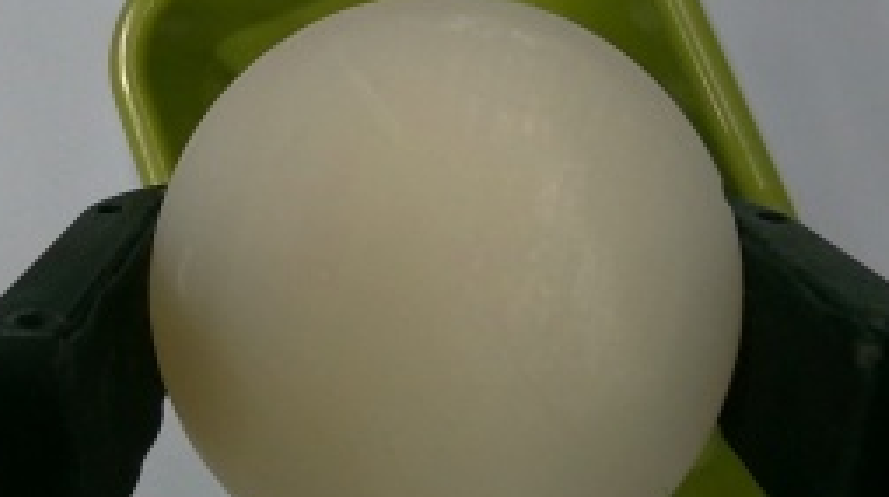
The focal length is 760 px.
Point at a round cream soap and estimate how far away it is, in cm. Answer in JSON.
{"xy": [449, 250], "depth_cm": 6.5}
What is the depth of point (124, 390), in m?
0.075
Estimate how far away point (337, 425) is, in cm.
6.5
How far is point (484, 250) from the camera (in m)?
0.065
